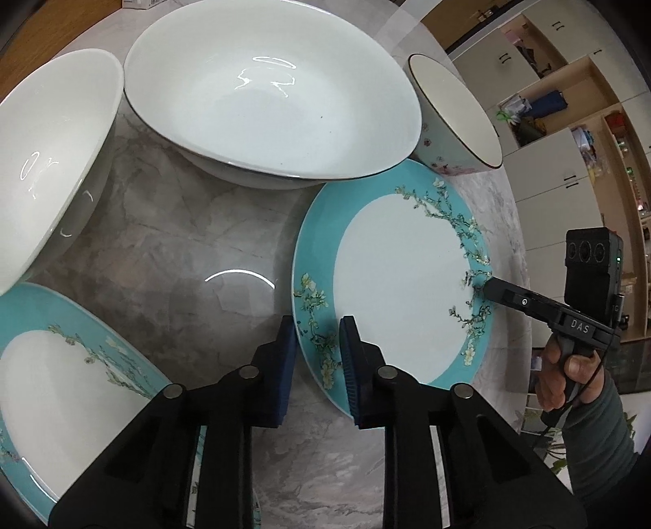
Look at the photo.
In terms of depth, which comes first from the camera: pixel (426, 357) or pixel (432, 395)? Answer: pixel (432, 395)
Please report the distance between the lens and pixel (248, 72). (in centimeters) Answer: ~16.3 centimeters
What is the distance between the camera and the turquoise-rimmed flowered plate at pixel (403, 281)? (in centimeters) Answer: ~18.7 centimeters
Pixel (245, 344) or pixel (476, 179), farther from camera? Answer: pixel (476, 179)
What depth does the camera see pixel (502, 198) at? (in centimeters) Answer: ~32.8 centimeters
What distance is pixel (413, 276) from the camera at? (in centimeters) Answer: ~19.2 centimeters
